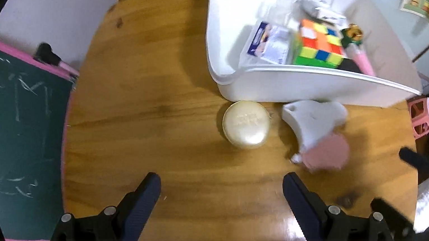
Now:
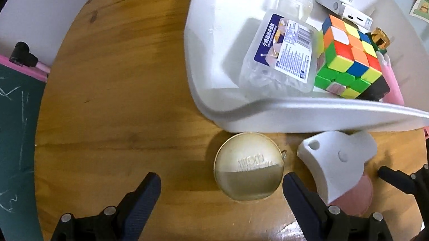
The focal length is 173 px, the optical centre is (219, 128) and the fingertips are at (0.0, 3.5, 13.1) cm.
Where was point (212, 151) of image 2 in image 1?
[221, 115]
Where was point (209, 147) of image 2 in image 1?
[218, 113]
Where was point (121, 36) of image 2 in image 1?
[146, 39]
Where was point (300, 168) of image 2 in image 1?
[284, 127]
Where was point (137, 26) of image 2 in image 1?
[159, 31]
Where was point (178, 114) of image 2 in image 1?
[196, 92]
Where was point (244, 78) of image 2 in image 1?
[241, 66]
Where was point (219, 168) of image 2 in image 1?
[226, 123]
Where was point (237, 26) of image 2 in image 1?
[236, 31]
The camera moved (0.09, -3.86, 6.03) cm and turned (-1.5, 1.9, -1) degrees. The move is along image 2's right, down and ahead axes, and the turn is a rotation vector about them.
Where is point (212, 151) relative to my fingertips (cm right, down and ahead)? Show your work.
Same point in image 1: (221, 115)
Lens distortion: small
With the camera's turn undone = (221, 115) rotated by (1.5, -1.9, 1) degrees = (216, 110)
Parallax in y = 110 - 151 = -41 px
Pixels from centre = 110 - 128 = -18 px
Depth = (focal length · move down - pixels from centre · move ahead) / parallax = (173 · (-3.86) - (-18) · 6.03) / (-41) = (-667.78 - (-108.54)) / (-41) = -559.24 / (-41) = 13.6 cm
Right of the camera = (x - centre x) · depth / focal length = (212 - 219) · 13.6 / 173 = -0.6 cm
Down from the camera = (y - centre y) · depth / focal length = (151 - 128) · 13.6 / 173 = 1.8 cm
From the fingertips = (right, down, depth) - fingertips = (-0.6, 1.8, 13.6) - (0.0, 3.5, 13.1) = (-0.6, -1.7, 0.5) cm
Would closing now pinch that exact spot? maybe
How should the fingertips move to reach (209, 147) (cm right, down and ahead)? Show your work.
Same point in image 1: (218, 113)
Lens distortion: small
With the camera's turn undone = (218, 113) rotated by (1.5, -1.9, 1) degrees = (213, 108)
Parallax in y = 108 - 147 = -39 px
Pixels from centre = 108 - 128 = -20 px
Depth = (focal length · move down - pixels from centre · move ahead) / parallax = (173 · (-3.86) - (-20) · 6.03) / (-39) = (-667.78 - (-120.6)) / (-39) = -547.18 / (-39) = 14.0 cm
Right of the camera = (x - centre x) · depth / focal length = (209 - 219) · 14.0 / 173 = -0.8 cm
Down from the camera = (y - centre y) · depth / focal length = (147 - 128) · 14.0 / 173 = 1.5 cm
From the fingertips = (right, down, depth) - fingertips = (-0.8, 1.5, 14.0) - (0.0, 3.5, 13.1) = (-0.8, -2.0, 0.9) cm
Would closing now pinch that exact spot? maybe
